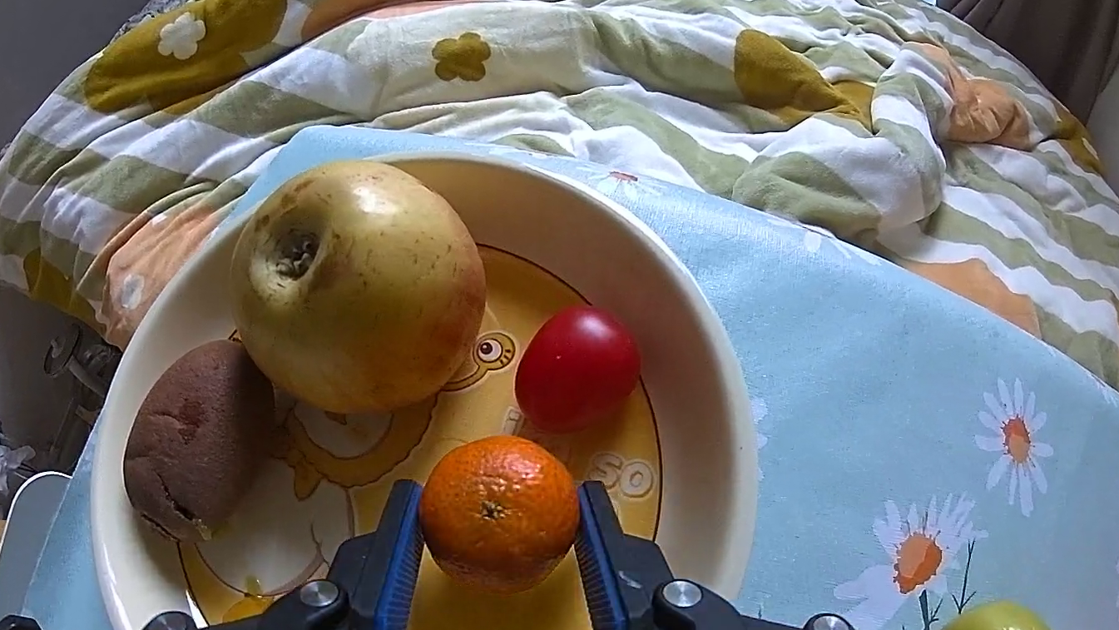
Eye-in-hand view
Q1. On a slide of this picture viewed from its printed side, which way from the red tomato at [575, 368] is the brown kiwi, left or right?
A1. left

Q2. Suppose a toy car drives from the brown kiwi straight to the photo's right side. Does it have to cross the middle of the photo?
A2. yes

